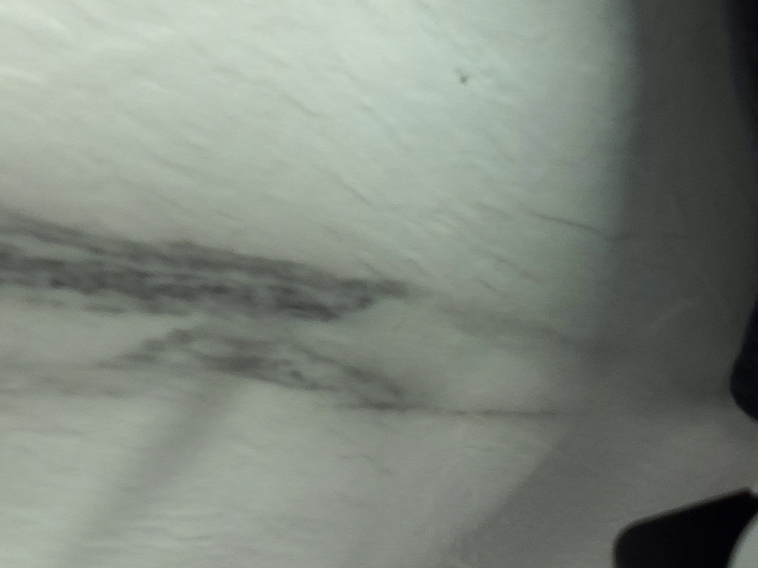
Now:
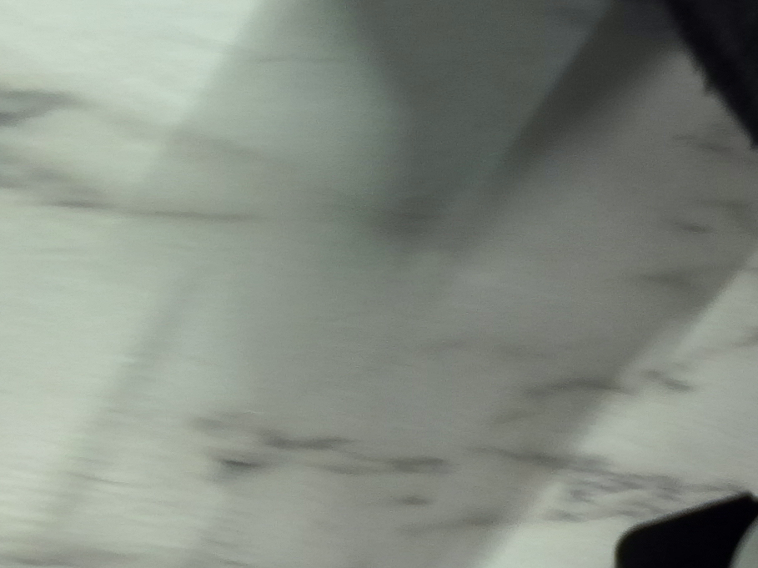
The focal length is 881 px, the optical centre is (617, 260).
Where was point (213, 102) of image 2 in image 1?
[551, 285]
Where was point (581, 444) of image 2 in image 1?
out of view
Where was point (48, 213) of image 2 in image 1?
[349, 418]
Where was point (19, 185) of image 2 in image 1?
[325, 387]
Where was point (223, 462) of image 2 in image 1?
out of view
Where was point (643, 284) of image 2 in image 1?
out of view
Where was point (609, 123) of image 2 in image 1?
out of view
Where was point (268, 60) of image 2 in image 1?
[621, 236]
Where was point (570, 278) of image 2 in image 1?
out of view
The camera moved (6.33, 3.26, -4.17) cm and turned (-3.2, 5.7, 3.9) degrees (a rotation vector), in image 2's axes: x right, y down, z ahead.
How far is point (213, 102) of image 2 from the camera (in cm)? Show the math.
Match in image 1: (551, 285)
Lens distortion: small
Without the rotation = (551, 285) rotated by (3.2, -5.7, -3.9) degrees = (462, 243)
Parallax in x = 462 - 213 = 249 px
Pixels from centre = 462 - 617 = -155 px
Depth = (focal length × move right - pixels from centre × move ahead) / parallax = (881 × 6.33 - (-155) × (-4.17)) / 249 = (5576.73 - 646.35) / 249 = 4930.38 / 249 = 19.8 cm
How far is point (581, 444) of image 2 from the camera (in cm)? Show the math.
Match in image 1: out of view, so can't triangulate
Depth by eye ≈ 35.3 cm
